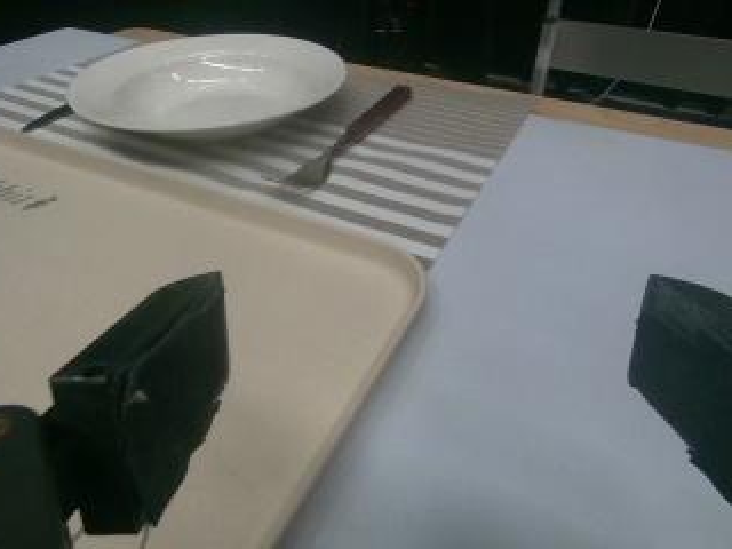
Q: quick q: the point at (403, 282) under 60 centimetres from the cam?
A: yes
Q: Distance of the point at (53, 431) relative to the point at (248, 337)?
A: The distance is about 16.9 centimetres.
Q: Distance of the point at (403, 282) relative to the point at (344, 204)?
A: Best guess: 8.6 centimetres.
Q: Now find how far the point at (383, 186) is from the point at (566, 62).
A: Close to 153.5 centimetres.
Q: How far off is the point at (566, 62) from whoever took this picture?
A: 158.2 centimetres from the camera.
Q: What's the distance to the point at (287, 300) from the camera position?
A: 24.8 centimetres from the camera.
